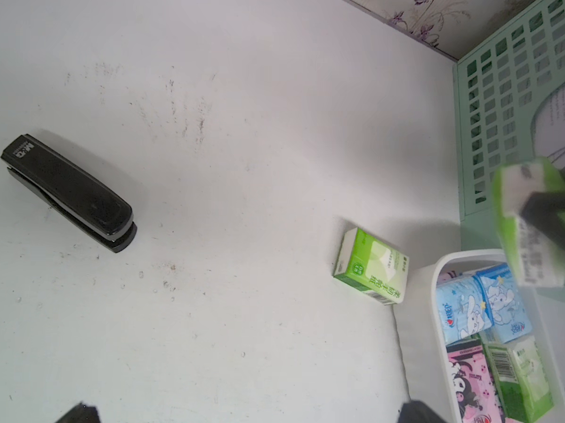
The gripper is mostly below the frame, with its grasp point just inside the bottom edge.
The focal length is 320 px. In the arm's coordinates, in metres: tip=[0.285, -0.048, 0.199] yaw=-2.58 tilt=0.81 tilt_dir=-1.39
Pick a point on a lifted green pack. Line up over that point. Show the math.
Lifted green pack: pixel (532, 257)
Spot straight below the gripper: (167, 363)
Gap right in the image ≈ 0.196 m
Gap up in the image ≈ 0.065 m
Image right, in the arm's axes = (cos(yaw), sin(yaw)) = (cos(-2.58), sin(-2.58)) = (-0.846, -0.533)
Image up, in the arm's axes = (-sin(yaw), cos(yaw)) = (0.533, -0.846)
Move = gap right * image right + gap up * image up = 0.196 * (-0.846, -0.533) + 0.065 * (0.533, -0.846) = (-0.131, -0.159) m
Target = tip + move = (0.285, -0.048) + (-0.131, -0.159) = (0.154, -0.207) m
Distance to move = sqrt((-0.131)^2 + (-0.159)^2) = 0.206 m
Lined up already (within 0.02 m)? 0.206 >= 0.02, so no
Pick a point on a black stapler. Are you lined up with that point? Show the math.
Black stapler: pixel (69, 194)
Spot straight below the gripper: (167, 363)
Gap right in the image ≈ -0.083 m
Gap up in the image ≈ 0.116 m
Image right, in the arm's axes = (cos(yaw), sin(yaw)) = (cos(-2.58), sin(-2.58)) = (-0.846, -0.533)
Image up, in the arm's axes = (-sin(yaw), cos(yaw)) = (0.533, -0.846)
Move = gap right * image right + gap up * image up = -0.083 * (-0.846, -0.533) + 0.116 * (0.533, -0.846) = (0.132, -0.054) m
Target = tip + move = (0.285, -0.048) + (0.132, -0.054) = (0.417, -0.102) m
Distance to move = sqrt(0.132^2 + (-0.054)^2) = 0.143 m
Lined up (within 0.02 m)? 0.143 >= 0.02, so no
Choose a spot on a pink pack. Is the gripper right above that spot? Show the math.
Pink pack: pixel (472, 389)
Spot straight below the gripper: (167, 363)
Gap right in the image ≈ 0.275 m
Gap up in the image ≈ -0.027 m
Image right, in the arm's axes = (cos(yaw), sin(yaw)) = (cos(-2.58), sin(-2.58)) = (-0.846, -0.533)
Image up, in the arm's axes = (-sin(yaw), cos(yaw)) = (0.533, -0.846)
Move = gap right * image right + gap up * image up = 0.275 * (-0.846, -0.533) + (-0.027) * (0.533, -0.846) = (-0.247, -0.124) m
Target = tip + move = (0.285, -0.048) + (-0.247, -0.124) = (0.038, -0.172) m
Distance to move = sqrt((-0.247)^2 + (-0.124)^2) = 0.276 m
Lined up (within 0.02 m)? 0.276 >= 0.02, so no
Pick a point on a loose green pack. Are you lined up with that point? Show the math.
Loose green pack: pixel (372, 265)
Spot straight below the gripper: (167, 363)
Gap right in the image ≈ 0.198 m
Gap up in the image ≈ 0.086 m
Image right, in the arm's axes = (cos(yaw), sin(yaw)) = (cos(-2.58), sin(-2.58)) = (-0.846, -0.533)
Image up, in the arm's axes = (-sin(yaw), cos(yaw)) = (0.533, -0.846)
Move = gap right * image right + gap up * image up = 0.198 * (-0.846, -0.533) + 0.086 * (0.533, -0.846) = (-0.122, -0.178) m
Target = tip + move = (0.285, -0.048) + (-0.122, -0.178) = (0.163, -0.226) m
Distance to move = sqrt((-0.122)^2 + (-0.178)^2) = 0.216 m
Lined up (within 0.02 m)? 0.216 >= 0.02, so no
